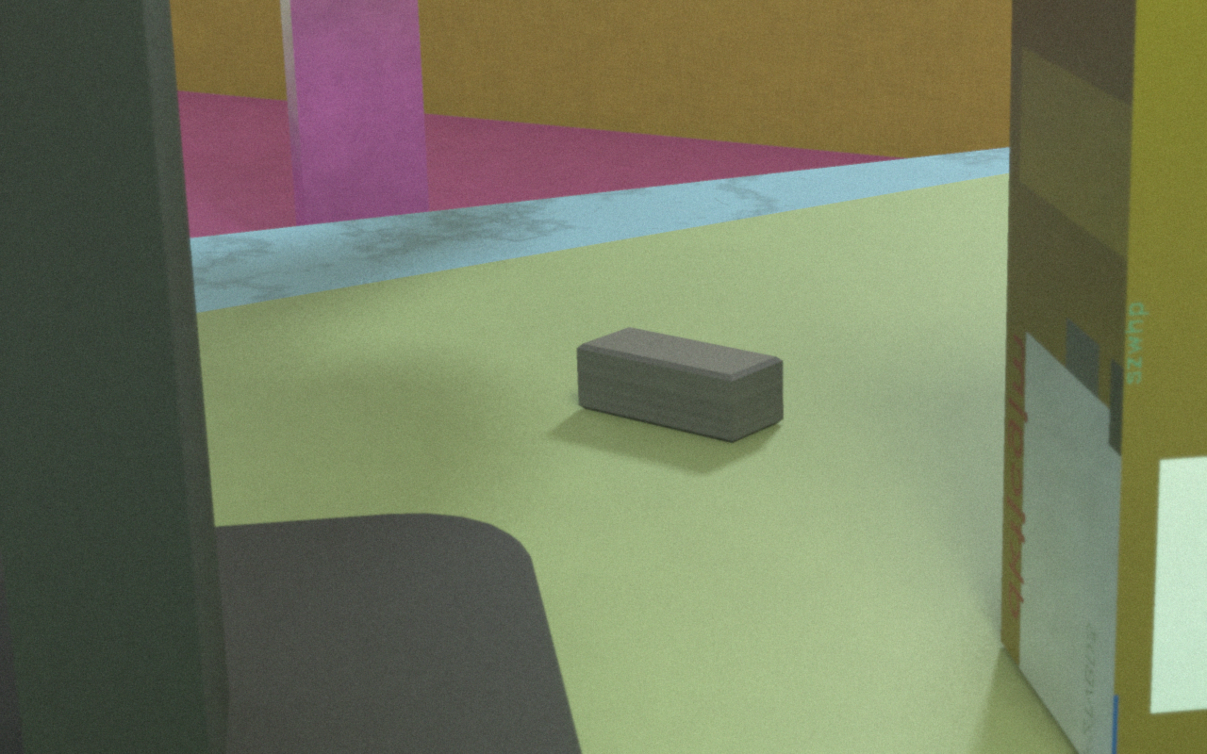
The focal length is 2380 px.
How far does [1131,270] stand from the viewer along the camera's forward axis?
0.339 metres

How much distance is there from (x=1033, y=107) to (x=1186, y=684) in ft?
0.308

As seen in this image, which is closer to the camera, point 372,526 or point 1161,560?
point 1161,560

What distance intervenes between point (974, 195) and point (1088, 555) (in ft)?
1.320

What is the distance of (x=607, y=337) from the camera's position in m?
0.558

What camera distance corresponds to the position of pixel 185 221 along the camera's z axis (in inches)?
14.01

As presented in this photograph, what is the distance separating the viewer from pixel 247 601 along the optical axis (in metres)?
0.426

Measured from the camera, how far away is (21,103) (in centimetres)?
30.2

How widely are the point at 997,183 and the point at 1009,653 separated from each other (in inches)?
14.82

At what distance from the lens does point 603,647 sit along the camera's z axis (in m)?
0.426

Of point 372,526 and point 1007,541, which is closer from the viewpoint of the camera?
point 1007,541

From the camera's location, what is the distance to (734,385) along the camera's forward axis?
527 mm

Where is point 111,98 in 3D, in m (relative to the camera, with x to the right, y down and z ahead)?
(-0.062, -0.035, 0.303)

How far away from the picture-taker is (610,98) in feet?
14.372

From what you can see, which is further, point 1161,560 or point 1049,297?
point 1049,297

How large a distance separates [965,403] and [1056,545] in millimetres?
172

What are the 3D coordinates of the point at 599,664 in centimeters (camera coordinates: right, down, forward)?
(-0.1, 5.1, 41.9)

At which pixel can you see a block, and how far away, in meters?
(681,384), 0.536 meters
